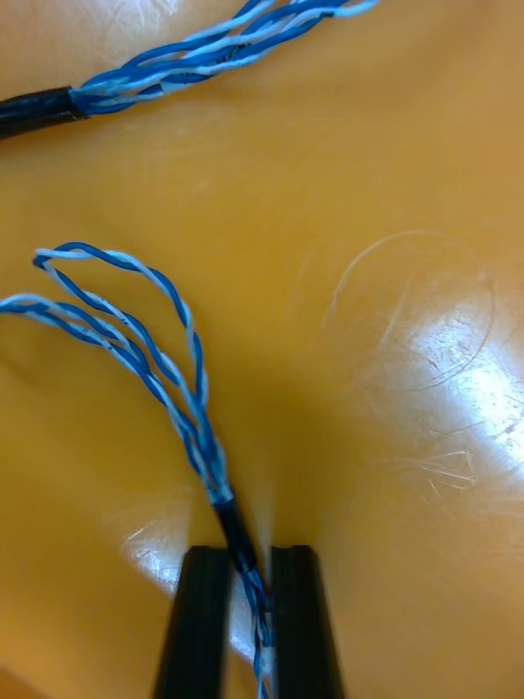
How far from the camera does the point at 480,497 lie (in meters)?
0.098

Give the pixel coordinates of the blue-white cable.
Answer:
[164,359]

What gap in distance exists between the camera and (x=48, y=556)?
10.0cm

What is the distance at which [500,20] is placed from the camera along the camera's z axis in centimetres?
7.2

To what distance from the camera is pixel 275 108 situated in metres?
0.075

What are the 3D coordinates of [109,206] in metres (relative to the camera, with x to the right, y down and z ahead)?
(-0.026, -0.026, 0.079)

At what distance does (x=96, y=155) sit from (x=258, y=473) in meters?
0.071

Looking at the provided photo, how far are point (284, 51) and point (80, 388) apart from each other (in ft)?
0.240

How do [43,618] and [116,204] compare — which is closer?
[116,204]

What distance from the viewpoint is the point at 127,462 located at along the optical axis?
0.307ft

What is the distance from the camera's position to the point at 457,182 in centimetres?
7.9

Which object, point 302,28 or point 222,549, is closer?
point 302,28

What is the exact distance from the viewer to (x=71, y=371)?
88mm

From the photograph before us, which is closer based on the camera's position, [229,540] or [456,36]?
[456,36]

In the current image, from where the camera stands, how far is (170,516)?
3.84 inches

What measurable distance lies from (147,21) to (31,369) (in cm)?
6.7

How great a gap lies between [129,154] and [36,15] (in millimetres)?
25

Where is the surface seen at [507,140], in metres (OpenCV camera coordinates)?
(0.046, -0.038, 0.077)
